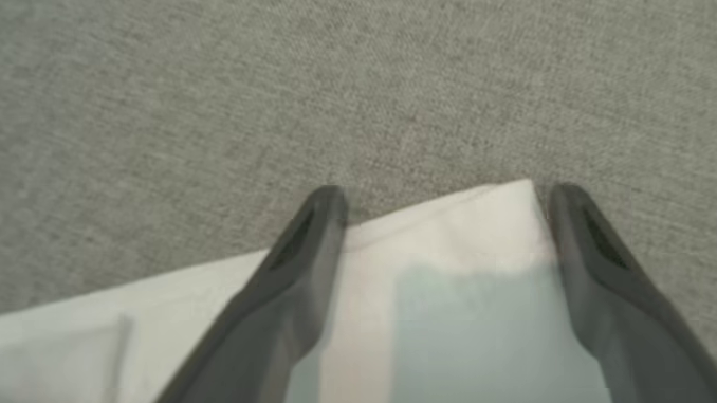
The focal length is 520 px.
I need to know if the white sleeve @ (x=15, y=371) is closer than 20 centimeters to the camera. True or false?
true
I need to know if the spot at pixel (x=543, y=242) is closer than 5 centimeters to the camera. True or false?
false
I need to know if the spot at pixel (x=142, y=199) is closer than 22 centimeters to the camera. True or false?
true
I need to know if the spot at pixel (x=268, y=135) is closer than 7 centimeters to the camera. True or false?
false
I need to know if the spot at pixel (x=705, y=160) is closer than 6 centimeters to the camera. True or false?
false
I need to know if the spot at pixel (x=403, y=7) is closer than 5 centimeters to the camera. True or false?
false
